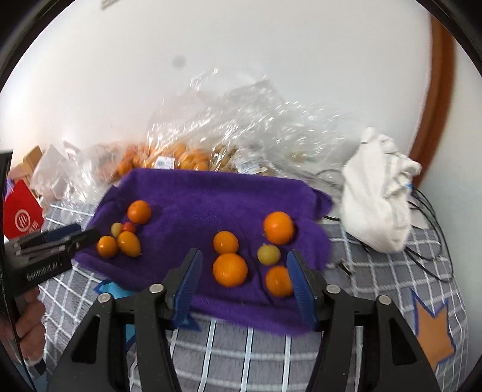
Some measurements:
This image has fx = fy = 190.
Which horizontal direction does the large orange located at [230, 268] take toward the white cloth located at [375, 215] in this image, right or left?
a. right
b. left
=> a.
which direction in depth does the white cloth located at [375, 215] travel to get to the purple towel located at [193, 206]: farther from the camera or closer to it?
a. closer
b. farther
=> b.
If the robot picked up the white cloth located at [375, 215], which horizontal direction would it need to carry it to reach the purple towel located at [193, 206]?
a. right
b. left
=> b.
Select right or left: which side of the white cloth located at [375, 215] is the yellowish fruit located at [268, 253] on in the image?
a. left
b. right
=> a.
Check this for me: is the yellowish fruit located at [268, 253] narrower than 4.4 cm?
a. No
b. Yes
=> b.
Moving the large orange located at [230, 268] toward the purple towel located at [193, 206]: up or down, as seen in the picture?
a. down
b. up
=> b.
